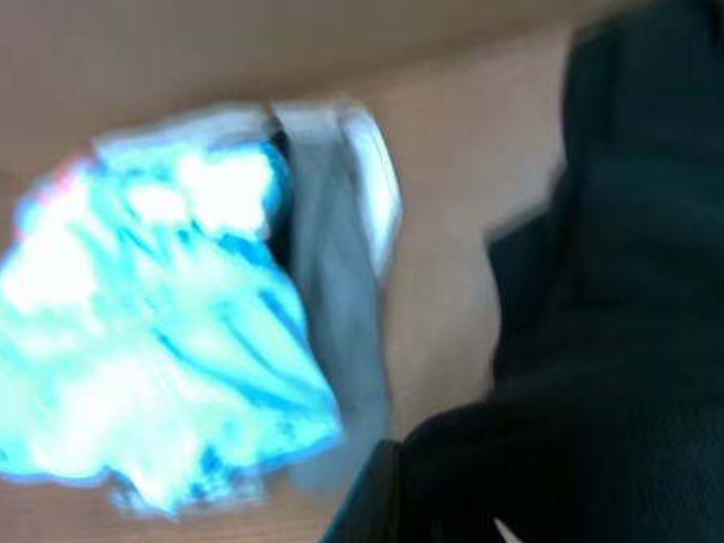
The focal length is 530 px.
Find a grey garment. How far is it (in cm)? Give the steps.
Pixel: (330, 269)
Edges: (338, 488), (341, 135)
Apparent span = √((341 - 338)² + (488 - 135)²) = 353 px
Real span ≈ 26.0 cm
Depth = focal length × real span / apparent span = 530 × 26.0 / 353 = 39.0 cm
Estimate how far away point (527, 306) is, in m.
0.405
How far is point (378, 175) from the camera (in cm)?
44.0
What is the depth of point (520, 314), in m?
0.406
